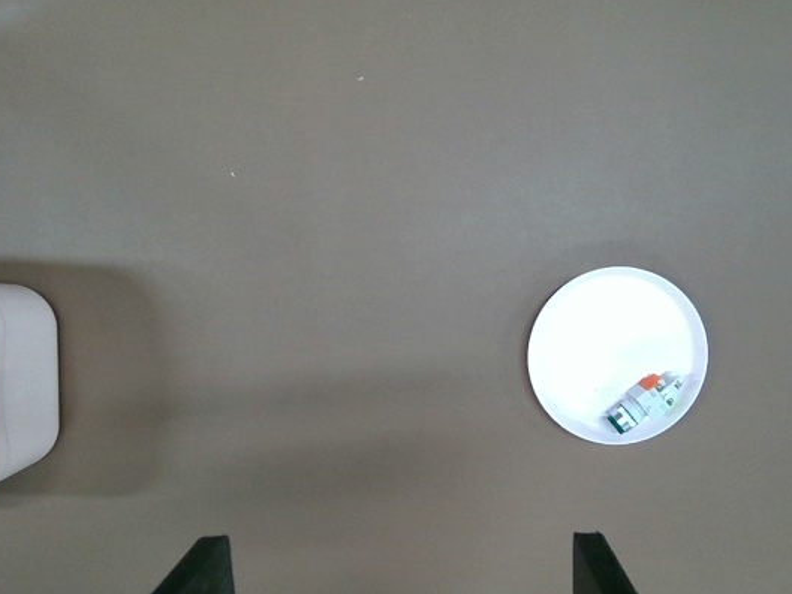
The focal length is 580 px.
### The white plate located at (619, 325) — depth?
Somewhere near 23.8 in.

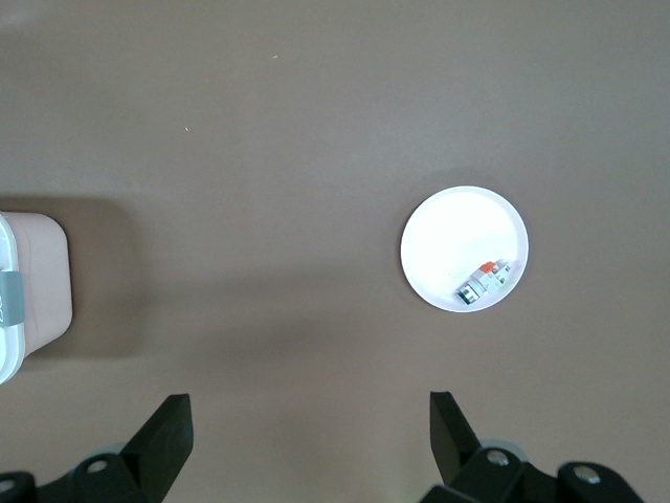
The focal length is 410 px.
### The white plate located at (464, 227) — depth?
Somewhere near 23.4 in.

